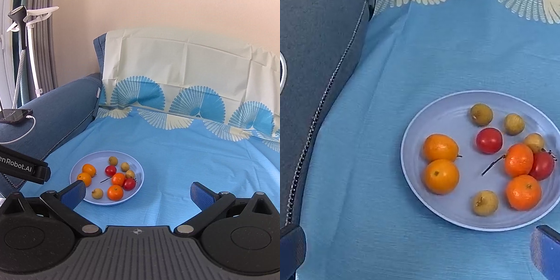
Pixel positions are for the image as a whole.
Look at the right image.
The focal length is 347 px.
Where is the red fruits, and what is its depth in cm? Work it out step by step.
Location: (489, 140)
Opposite edges: (474, 141), (503, 141)
Size in the image = 503 - 474 = 29 px
True size: about 3.3 cm
Depth = focal length * true size / size in the image = 347 * 3.3 / 29 = 39.5 cm
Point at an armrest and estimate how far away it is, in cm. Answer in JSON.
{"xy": [281, 30], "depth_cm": 35.7}
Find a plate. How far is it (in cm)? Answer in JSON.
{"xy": [430, 132], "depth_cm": 41.2}
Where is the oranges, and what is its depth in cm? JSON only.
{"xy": [440, 176], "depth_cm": 35.3}
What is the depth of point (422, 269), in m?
0.32
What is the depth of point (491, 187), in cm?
37.1
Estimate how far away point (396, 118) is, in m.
0.44
